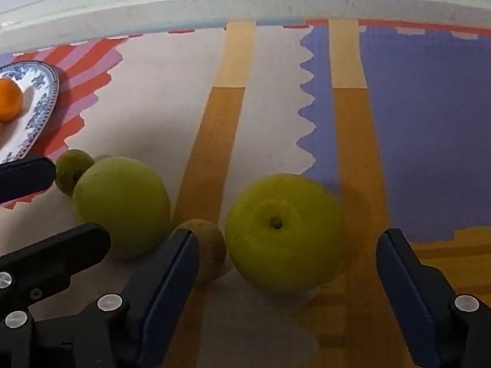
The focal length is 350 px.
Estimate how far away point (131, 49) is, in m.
0.287
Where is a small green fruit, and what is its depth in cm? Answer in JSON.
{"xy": [72, 164], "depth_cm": 17.2}
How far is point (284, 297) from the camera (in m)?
0.143
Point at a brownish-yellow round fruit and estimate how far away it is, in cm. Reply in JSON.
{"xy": [212, 247], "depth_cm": 14.1}
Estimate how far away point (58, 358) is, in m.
0.057
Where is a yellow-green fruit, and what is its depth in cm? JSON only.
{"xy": [284, 230], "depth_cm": 12.2}
